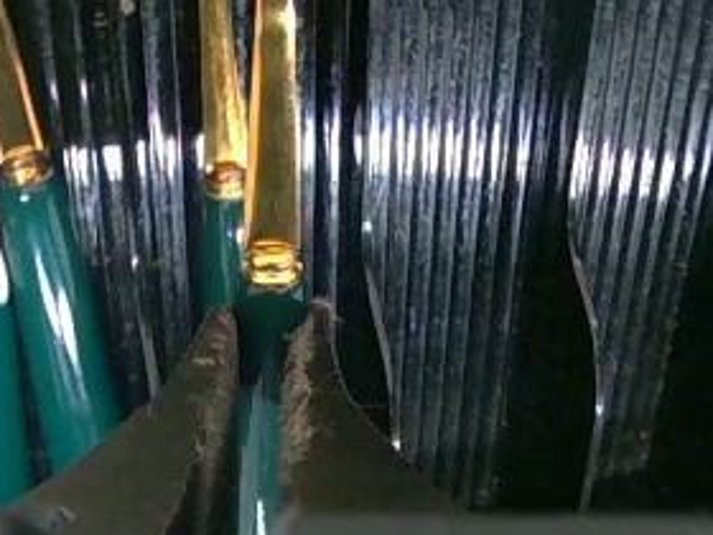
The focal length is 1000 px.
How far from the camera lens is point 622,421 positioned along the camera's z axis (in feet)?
0.80

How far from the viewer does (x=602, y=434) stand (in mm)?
244

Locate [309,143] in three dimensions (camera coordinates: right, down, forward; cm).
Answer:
(-0.9, -2.3, 18.3)

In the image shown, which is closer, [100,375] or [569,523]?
[569,523]

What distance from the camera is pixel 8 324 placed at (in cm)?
17.0

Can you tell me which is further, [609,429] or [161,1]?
[609,429]

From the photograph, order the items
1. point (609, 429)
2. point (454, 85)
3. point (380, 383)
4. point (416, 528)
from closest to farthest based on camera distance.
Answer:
point (416, 528)
point (454, 85)
point (380, 383)
point (609, 429)

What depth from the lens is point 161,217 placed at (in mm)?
177

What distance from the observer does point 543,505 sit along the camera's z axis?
247 mm

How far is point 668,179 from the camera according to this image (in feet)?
0.70

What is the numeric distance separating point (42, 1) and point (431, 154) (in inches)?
3.06

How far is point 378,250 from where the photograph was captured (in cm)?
19.9

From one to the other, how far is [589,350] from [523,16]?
0.08 meters

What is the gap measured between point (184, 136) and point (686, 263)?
119 millimetres

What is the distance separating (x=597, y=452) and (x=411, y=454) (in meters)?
0.05

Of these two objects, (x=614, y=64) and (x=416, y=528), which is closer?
(x=416, y=528)

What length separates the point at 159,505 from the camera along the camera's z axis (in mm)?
78

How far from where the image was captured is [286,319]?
134 millimetres

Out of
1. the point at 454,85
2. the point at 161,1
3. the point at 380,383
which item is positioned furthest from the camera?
the point at 380,383

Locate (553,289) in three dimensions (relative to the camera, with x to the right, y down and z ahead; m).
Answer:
(0.042, 0.004, 0.219)

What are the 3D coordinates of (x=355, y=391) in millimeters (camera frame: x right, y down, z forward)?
(0, 26, 215)

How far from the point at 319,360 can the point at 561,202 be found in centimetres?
10.3

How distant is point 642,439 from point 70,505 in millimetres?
197
